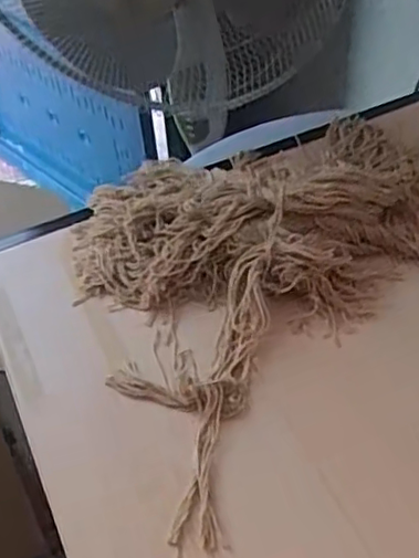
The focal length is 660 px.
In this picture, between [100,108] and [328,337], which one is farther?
[100,108]

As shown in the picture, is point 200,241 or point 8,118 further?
point 8,118

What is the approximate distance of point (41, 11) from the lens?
30.42 inches

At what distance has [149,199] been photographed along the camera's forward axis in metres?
0.660

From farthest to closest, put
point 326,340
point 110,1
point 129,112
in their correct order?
point 129,112 > point 110,1 > point 326,340

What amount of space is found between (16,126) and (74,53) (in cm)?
82.6

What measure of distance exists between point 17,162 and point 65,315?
119.0 centimetres

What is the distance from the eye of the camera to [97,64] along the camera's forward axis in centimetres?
82.9

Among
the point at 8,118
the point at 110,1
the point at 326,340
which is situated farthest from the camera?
the point at 8,118

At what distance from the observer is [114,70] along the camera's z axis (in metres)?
0.825

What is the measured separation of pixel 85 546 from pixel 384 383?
301 millimetres

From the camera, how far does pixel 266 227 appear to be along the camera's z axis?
613mm

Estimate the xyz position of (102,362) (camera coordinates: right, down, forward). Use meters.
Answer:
(-0.095, 0.075, 0.589)

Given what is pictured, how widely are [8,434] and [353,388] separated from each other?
0.429 meters

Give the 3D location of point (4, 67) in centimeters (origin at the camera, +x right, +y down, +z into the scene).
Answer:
(-42.8, -44.2, 143.7)

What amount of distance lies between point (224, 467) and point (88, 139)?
1031mm

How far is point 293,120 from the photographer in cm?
78.3

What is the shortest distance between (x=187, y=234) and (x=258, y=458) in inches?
8.50

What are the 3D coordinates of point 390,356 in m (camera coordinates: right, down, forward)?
(0.160, 0.068, 0.569)

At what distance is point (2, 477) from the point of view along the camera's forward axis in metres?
0.771

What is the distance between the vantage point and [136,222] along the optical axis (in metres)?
0.640

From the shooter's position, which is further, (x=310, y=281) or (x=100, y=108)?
(x=100, y=108)

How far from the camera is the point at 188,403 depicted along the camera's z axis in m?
0.537
